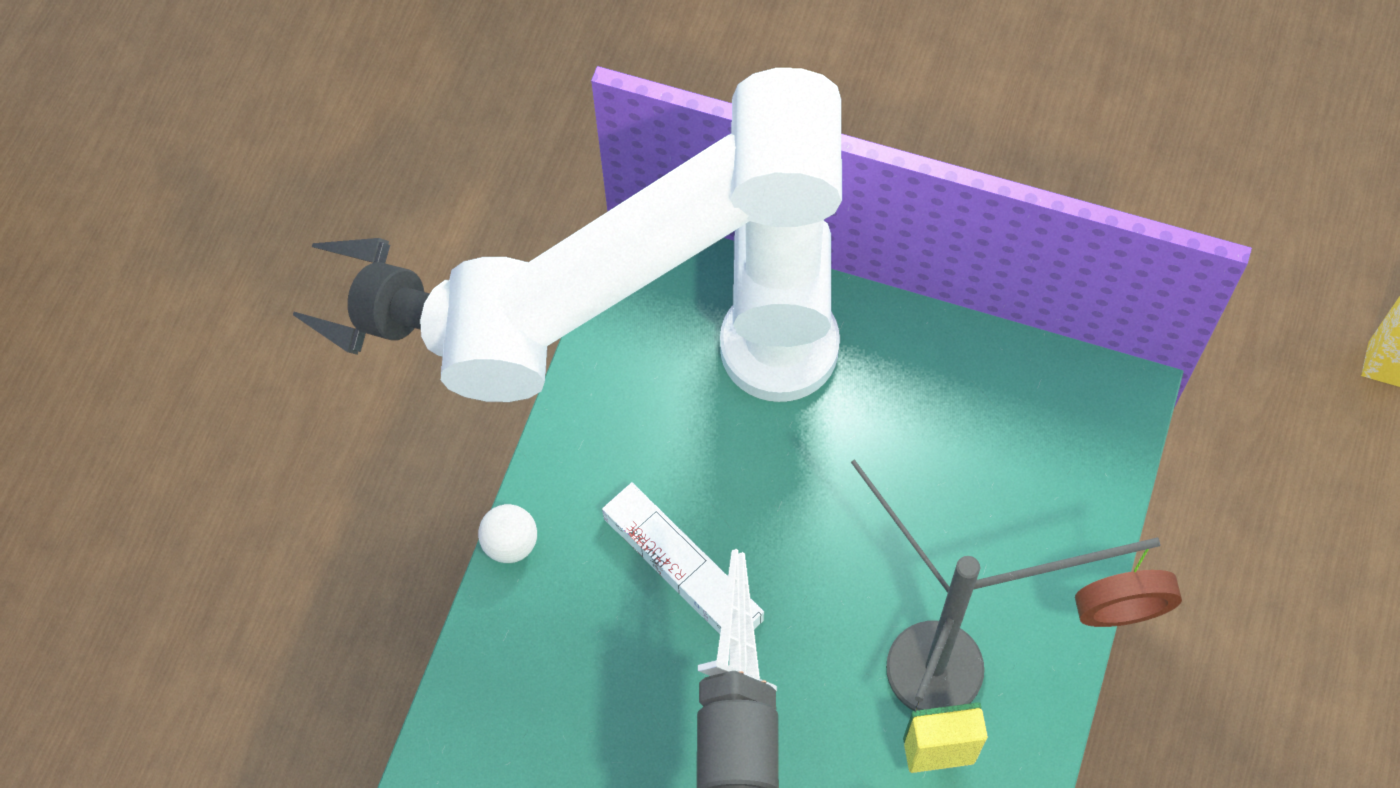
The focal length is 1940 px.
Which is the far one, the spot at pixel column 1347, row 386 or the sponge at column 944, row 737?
the spot at pixel column 1347, row 386

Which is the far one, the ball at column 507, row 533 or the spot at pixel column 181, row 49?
the spot at pixel column 181, row 49

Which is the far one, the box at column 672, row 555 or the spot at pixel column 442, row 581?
the spot at pixel column 442, row 581

